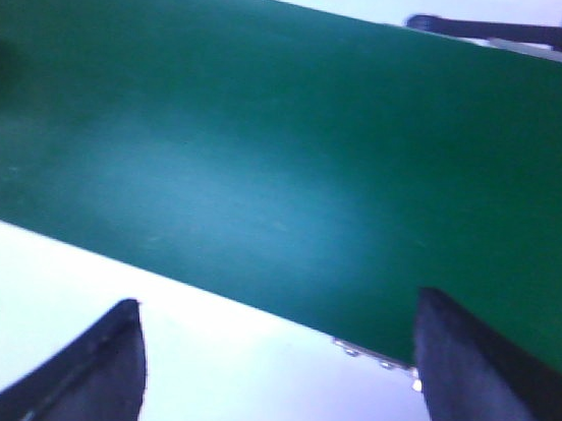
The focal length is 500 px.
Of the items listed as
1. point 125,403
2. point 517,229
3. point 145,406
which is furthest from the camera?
point 145,406

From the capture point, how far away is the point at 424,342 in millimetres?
111

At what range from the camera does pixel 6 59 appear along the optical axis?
255mm

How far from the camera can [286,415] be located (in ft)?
0.91

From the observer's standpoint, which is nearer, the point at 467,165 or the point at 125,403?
the point at 125,403

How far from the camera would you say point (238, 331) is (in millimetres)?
289

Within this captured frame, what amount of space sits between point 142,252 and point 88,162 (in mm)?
53

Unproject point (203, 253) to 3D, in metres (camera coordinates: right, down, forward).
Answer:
(-0.035, 0.020, 0.227)

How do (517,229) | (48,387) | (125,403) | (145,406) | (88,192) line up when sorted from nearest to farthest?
(48,387) < (125,403) < (517,229) < (88,192) < (145,406)

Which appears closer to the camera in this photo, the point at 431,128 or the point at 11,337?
the point at 431,128

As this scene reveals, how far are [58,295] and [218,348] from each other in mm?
102

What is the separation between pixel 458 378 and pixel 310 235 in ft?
0.44

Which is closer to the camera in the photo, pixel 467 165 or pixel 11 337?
pixel 467 165

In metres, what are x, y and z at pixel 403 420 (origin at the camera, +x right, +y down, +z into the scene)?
(0.065, 0.111, 0.271)

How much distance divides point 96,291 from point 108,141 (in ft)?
0.34

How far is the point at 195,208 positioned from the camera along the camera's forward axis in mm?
231

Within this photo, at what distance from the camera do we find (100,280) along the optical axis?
0.989ft

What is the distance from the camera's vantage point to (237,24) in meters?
0.25

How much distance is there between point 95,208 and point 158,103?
5.9 centimetres

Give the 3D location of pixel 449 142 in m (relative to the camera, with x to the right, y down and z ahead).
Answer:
(0.076, -0.030, 0.226)

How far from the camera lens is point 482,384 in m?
0.09

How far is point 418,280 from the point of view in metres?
0.22

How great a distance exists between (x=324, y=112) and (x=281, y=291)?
8.5 centimetres
